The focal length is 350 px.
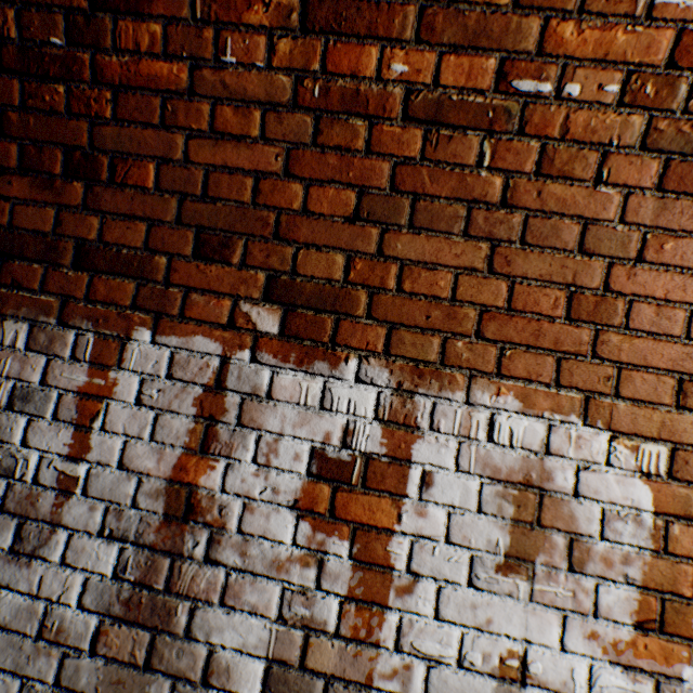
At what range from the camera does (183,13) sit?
97 centimetres

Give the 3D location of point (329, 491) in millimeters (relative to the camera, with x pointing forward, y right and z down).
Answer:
(955, -46, 398)

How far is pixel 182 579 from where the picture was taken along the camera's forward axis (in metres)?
0.94

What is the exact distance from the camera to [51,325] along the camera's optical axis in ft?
3.53

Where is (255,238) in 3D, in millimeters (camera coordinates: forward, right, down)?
(1040, -275, -323)

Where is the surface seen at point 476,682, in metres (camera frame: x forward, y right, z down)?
(0.86, 0.32, 0.83)

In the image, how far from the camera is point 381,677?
87 centimetres

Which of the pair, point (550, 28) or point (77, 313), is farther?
point (77, 313)

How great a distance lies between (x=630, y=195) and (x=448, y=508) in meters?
0.97

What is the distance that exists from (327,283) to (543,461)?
772 mm

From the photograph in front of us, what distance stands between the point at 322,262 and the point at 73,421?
34.6 inches

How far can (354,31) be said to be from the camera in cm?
93

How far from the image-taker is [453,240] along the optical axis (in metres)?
0.99

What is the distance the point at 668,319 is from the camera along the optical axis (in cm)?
94

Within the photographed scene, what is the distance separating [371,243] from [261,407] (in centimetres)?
58

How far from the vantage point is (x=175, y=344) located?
3.42ft

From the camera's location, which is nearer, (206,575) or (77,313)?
(206,575)

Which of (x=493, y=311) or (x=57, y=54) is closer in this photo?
(x=493, y=311)

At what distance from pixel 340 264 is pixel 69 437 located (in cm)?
95

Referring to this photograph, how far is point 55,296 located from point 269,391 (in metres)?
0.75

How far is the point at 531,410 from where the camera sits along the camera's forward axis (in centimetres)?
95
